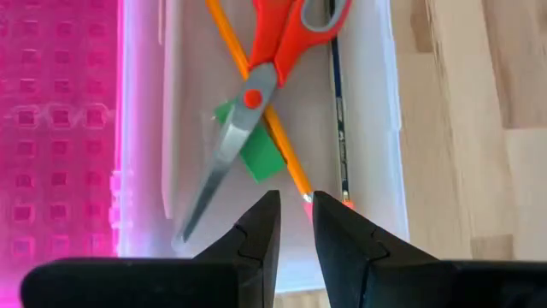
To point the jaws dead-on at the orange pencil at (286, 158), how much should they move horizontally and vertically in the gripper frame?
Left: 4 mm and up: 2 mm
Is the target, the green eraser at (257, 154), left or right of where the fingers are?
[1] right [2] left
[2]
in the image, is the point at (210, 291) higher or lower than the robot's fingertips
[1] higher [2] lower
[2]
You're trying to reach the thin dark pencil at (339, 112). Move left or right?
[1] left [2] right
[2]
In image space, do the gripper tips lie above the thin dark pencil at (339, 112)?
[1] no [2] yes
[1]
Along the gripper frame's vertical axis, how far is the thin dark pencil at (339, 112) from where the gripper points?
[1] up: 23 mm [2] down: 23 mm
[1]
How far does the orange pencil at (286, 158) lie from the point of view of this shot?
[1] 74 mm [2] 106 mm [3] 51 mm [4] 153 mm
[4]
